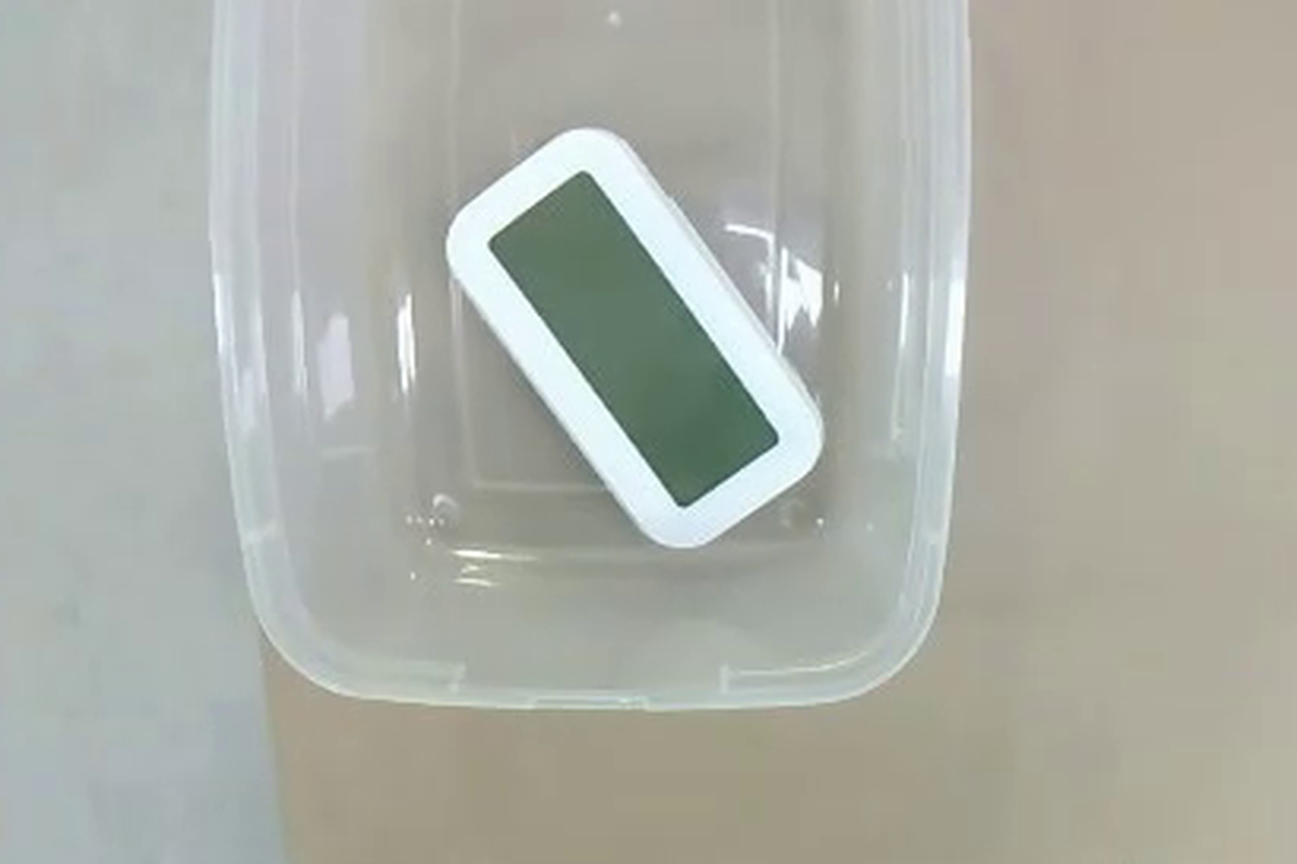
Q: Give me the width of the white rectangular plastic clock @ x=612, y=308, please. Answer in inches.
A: 2.8 inches
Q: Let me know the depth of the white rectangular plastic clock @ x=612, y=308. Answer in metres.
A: 0.357 metres
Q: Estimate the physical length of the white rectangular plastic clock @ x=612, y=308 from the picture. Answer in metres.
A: 0.136 metres
